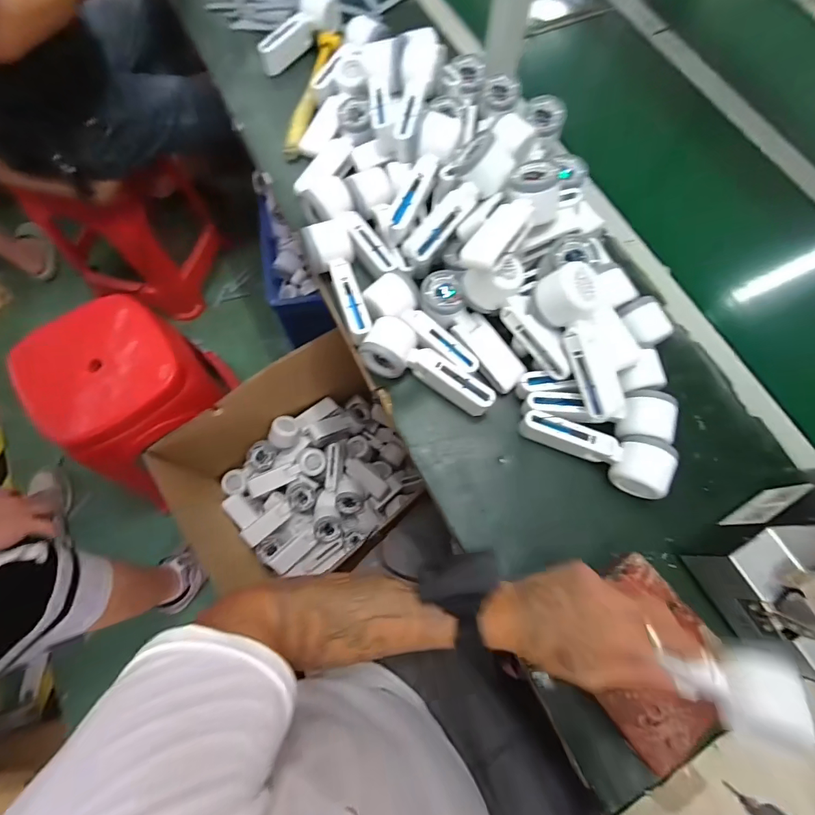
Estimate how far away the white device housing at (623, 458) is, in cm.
48.6
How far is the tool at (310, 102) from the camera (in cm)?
65.8
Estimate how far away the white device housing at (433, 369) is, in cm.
50.7
